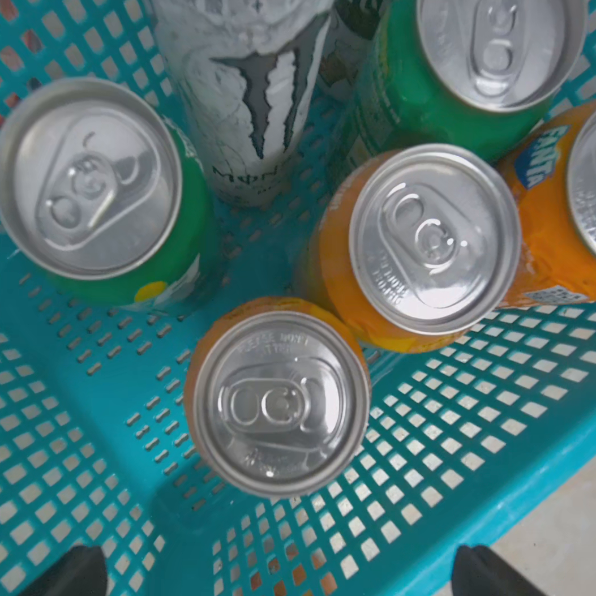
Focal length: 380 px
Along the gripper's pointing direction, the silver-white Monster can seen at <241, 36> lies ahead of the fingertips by 4.7 cm.
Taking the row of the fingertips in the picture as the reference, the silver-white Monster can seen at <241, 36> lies above it.
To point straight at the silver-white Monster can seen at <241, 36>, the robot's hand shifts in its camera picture up.
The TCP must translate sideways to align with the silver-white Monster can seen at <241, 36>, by 0.6 cm to the left.
